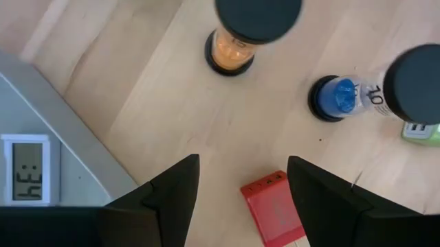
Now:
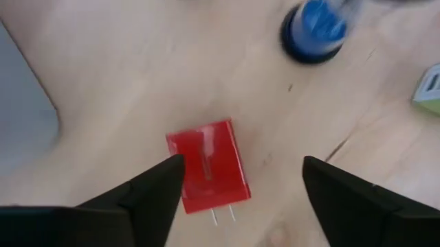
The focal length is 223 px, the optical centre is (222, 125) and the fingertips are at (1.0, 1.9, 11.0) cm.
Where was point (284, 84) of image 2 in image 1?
[315, 138]
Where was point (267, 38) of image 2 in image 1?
[299, 104]
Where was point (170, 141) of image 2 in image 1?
[247, 198]
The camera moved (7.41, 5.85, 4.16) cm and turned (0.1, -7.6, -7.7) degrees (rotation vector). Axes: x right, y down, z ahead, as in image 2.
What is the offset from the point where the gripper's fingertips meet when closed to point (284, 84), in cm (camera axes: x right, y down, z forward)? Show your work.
In image 1: (315, 138)
Lens distortion: small
With the camera's turn undone = (315, 138) rotated by (-0.1, 7.6, 7.7) degrees = (349, 155)
Parallax in y = 155 − 84 = 71 px
Pixels from centre = 155 − 125 = 30 px
Depth = (focal length × move down − pixels from centre × move ahead) / parallax = (223 × 5.85 − 30 × 4.16) / 71 = (1304.55 − 124.8) / 71 = 1179.75 / 71 = 16.6 cm
Right of the camera = (x − centre x) × depth / focal length = (284 − 222) × 16.6 / 223 = 4.6 cm
Down from the camera = (y − centre y) × depth / focal length = (84 − 125) × 16.6 / 223 = -3.1 cm
From the fingertips = (right, down, depth) − fingertips = (4.6, -3.1, 16.6) − (1.0, 1.9, 11.0) = (3.6, -5.0, 5.6) cm
Would closing now pinch that exact spot? no
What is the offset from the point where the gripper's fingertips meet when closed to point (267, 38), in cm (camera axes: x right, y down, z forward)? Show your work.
In image 1: (299, 104)
Lens distortion: small
With the camera's turn undone = (299, 104) rotated by (-0.1, 7.6, 7.7) degrees = (336, 116)
Parallax in y = 116 − 38 = 78 px
Pixels from centre = 116 − 125 = -9 px
Depth = (focal length × move down − pixels from centre × move ahead) / parallax = (223 × 5.85 − (-9) × 4.16) / 78 = (1304.55 − (-37.44)) / 78 = 1341.99 / 78 = 17.2 cm
Right of the camera = (x − centre x) × depth / focal length = (267 − 222) × 17.2 / 223 = 3.5 cm
Down from the camera = (y − centre y) × depth / focal length = (38 − 125) × 17.2 / 223 = -6.7 cm
From the fingertips = (right, down, depth) − fingertips = (3.5, -6.7, 17.2) − (1.0, 1.9, 11.0) = (2.5, -8.6, 6.2) cm
Would closing now pinch that exact spot? no
